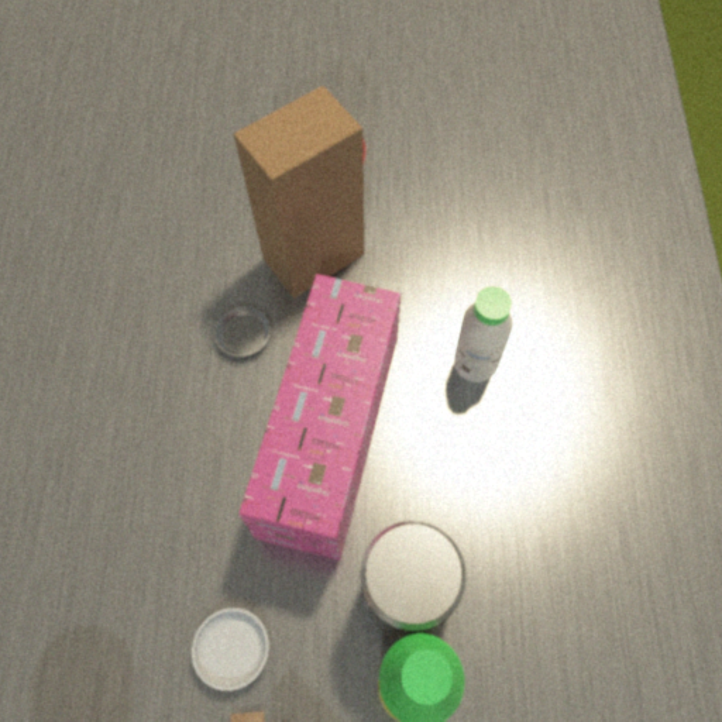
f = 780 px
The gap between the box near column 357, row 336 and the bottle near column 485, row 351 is 54 mm.
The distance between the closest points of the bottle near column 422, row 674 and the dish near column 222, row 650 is 88 mm.
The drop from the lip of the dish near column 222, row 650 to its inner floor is 10 mm.
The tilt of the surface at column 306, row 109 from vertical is 90°.
